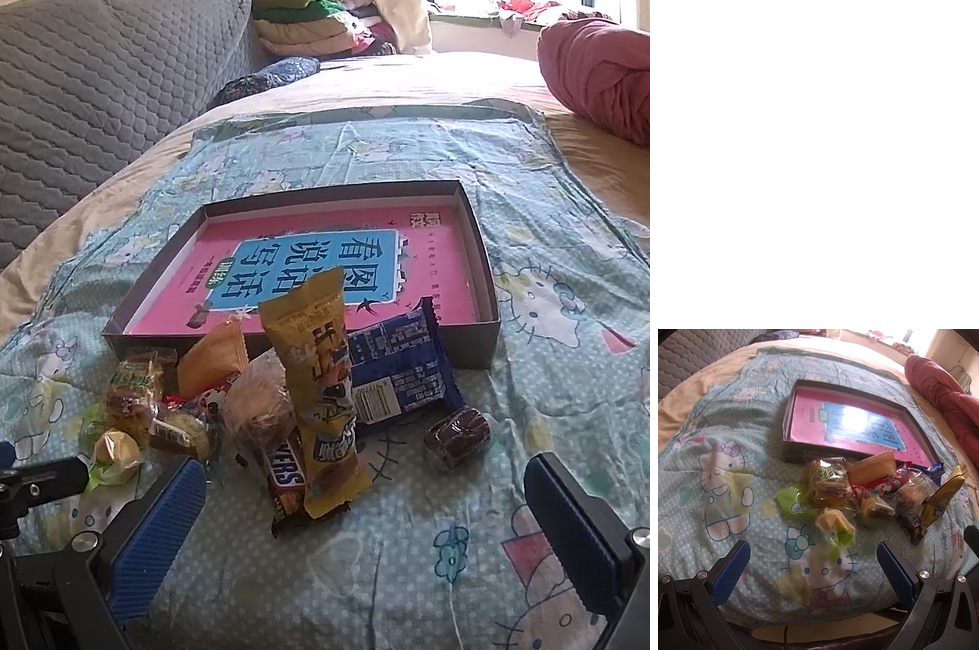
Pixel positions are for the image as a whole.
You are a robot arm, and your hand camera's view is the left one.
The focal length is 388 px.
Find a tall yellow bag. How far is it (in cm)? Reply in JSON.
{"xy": [319, 371], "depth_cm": 15.1}
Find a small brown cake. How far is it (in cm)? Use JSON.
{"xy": [456, 427], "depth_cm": 19.2}
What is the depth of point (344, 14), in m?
1.378
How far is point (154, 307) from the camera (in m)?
0.321
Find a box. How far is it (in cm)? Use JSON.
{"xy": [489, 308], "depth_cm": 25.1}
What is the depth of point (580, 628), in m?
0.129
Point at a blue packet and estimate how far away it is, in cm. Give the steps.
Position in the image: (403, 371)
Endpoints: (383, 323), (410, 412)
Apparent size = √((410 - 383)² + (412 - 323)²) = 93 px
Physical size ≈ 4.9 cm
Depth = focal length · physical size / apparent size = 388 · 4.9 / 93 = 20.4 cm
